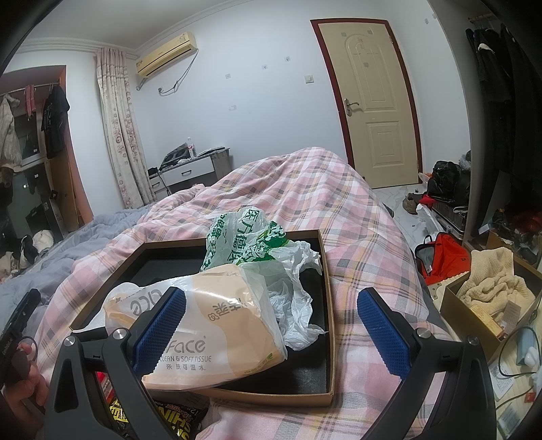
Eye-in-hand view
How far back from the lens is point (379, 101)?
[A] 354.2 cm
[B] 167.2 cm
[B] 167.2 cm
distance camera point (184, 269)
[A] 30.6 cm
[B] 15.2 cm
[A] 30.6 cm
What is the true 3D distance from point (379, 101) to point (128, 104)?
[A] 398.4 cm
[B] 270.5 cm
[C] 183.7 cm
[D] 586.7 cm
[B] 270.5 cm
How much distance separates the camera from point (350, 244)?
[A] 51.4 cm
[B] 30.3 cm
[B] 30.3 cm
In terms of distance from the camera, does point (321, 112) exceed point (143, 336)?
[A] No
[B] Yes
[B] Yes
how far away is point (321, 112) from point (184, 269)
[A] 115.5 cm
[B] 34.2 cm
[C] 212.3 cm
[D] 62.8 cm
[C] 212.3 cm
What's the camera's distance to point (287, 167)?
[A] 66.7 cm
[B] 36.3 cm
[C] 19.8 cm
[A] 66.7 cm
